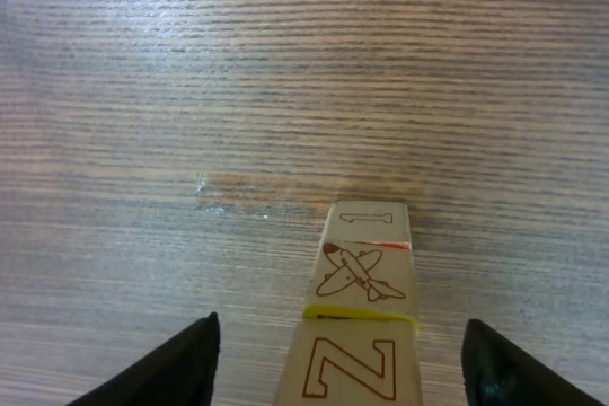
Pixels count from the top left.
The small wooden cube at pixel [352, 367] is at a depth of 8 centimetres.
